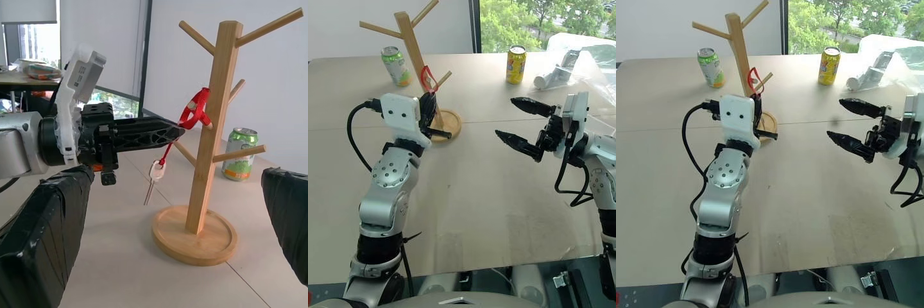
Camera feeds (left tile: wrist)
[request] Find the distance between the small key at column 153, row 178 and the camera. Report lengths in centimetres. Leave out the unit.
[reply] 34
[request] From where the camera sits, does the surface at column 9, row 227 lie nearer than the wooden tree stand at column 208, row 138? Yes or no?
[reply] yes
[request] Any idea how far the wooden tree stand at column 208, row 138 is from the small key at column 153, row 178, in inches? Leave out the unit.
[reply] 4
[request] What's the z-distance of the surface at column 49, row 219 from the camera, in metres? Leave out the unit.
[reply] 0.06
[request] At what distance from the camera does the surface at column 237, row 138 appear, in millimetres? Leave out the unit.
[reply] 548
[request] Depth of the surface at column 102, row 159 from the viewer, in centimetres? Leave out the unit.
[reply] 25
